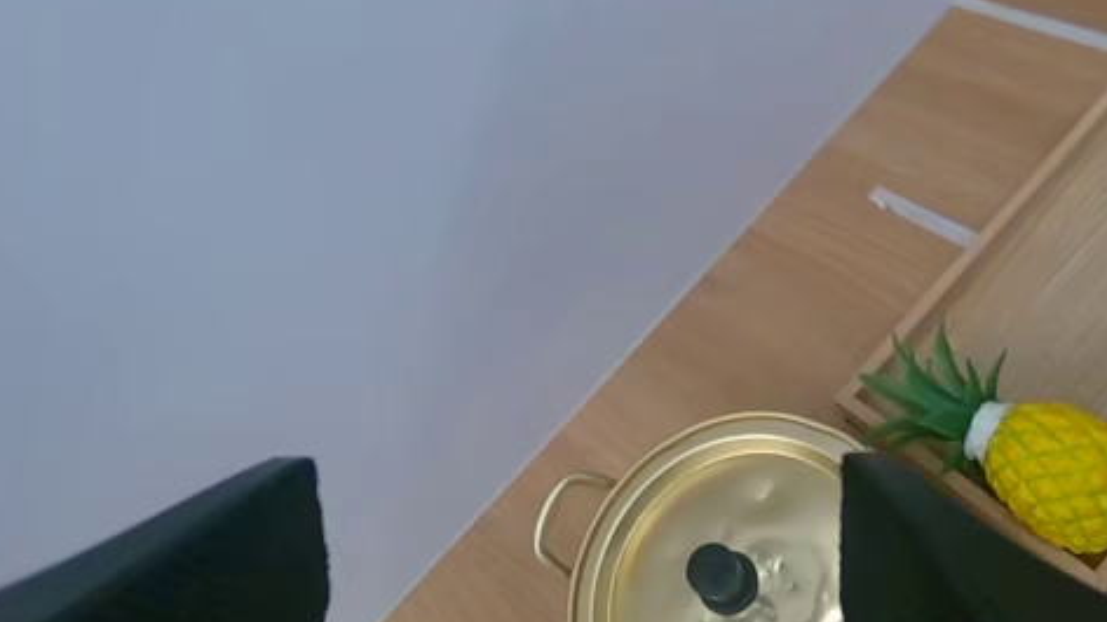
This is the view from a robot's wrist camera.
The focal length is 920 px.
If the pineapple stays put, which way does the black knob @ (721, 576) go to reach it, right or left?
right
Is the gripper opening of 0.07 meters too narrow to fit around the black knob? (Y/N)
N
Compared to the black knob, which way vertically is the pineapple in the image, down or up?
up
